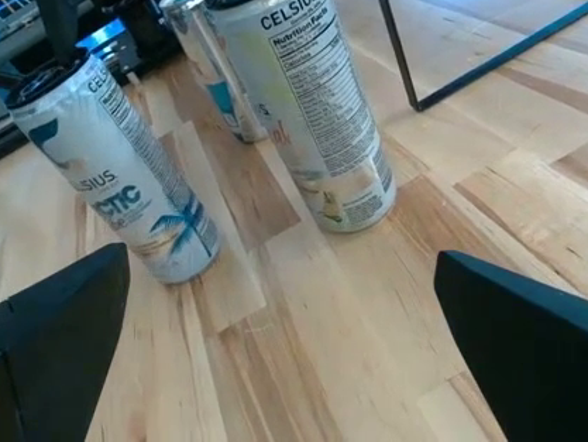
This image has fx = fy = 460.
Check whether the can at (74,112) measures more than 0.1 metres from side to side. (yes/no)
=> No.
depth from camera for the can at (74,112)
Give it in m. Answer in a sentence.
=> The can at (74,112) lies at roughly 0.23 metres from the camera.
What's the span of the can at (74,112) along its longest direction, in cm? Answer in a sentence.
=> The actual length of the can at (74,112) is close to 16 centimetres.
